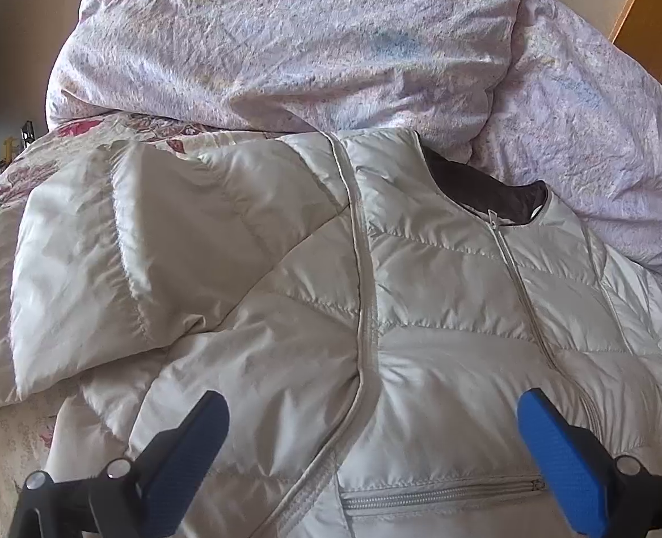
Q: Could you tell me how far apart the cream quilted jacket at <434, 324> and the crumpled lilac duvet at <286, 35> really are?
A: 35.9 centimeters
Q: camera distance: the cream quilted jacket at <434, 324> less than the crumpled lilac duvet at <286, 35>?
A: Yes
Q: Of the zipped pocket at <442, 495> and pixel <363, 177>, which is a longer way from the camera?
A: Pixel <363, 177>
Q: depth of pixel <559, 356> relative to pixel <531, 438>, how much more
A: 13.4 centimeters
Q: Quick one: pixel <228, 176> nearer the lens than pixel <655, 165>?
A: Yes
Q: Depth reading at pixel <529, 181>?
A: 40.8 centimeters
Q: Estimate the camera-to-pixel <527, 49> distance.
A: 34.4 centimeters
